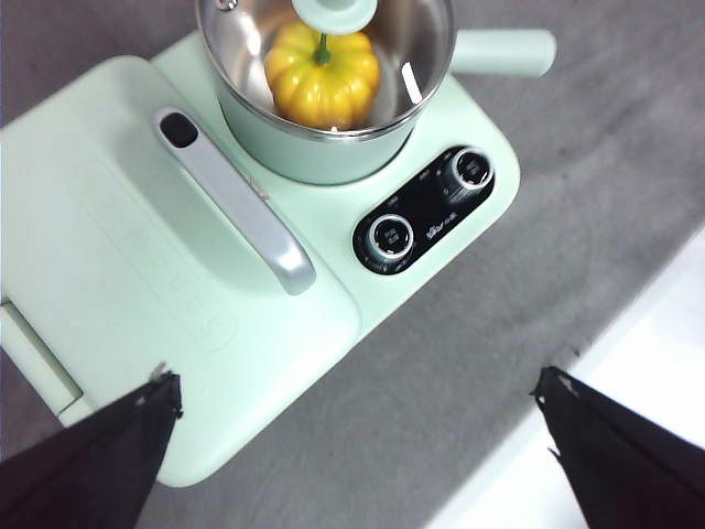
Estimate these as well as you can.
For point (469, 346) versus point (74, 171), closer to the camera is point (74, 171).
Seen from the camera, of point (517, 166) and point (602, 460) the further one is point (517, 166).
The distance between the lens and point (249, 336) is 32.0 cm.
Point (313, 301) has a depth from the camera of 32.8 cm.
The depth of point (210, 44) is 28.9 cm.
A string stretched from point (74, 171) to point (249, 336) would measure 15.5 cm.
